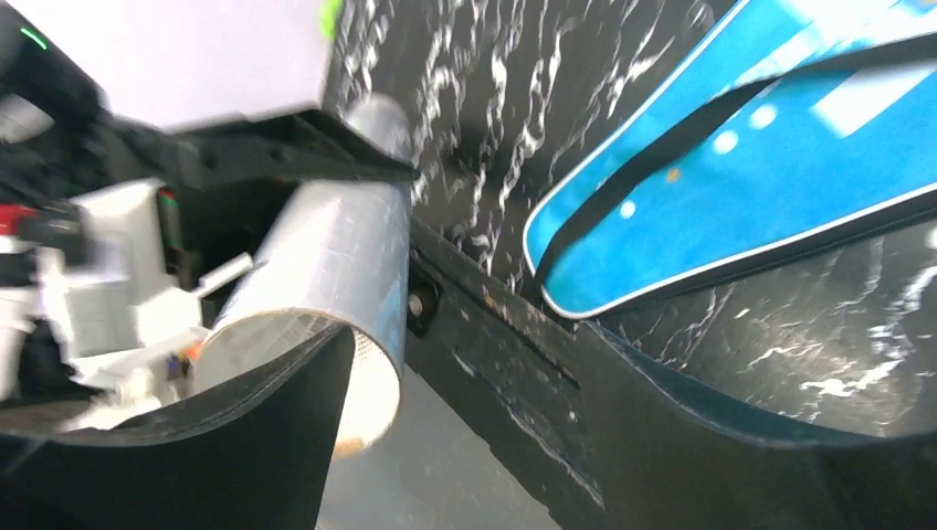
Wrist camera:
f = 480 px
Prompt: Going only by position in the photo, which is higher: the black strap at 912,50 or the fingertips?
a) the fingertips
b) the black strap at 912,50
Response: b) the black strap at 912,50

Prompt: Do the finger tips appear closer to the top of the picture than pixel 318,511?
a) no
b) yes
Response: b) yes

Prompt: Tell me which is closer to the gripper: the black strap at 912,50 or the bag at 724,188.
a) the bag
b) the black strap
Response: a) the bag

